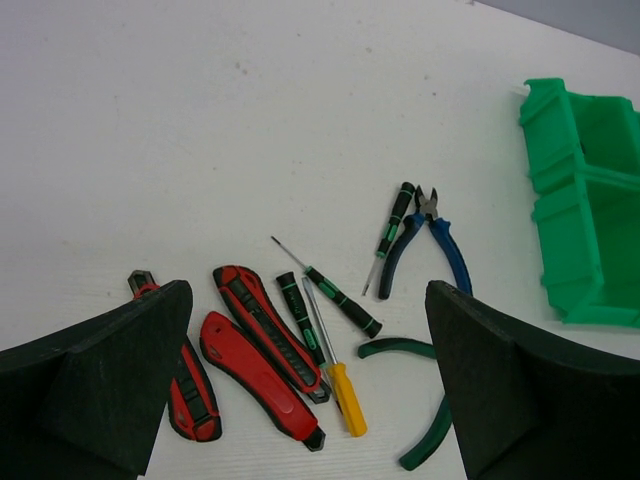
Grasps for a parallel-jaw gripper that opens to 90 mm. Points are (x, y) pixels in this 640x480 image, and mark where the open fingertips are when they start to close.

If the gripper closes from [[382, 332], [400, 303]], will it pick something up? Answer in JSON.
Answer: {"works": false, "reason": "finger_hits_object"}

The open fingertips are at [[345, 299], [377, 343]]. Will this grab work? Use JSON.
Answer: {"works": false, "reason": "too_narrow"}

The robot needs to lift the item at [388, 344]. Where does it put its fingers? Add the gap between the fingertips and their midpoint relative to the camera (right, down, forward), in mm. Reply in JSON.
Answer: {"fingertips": [[347, 343], [375, 300]], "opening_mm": 55, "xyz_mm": [40, 78, 401]}

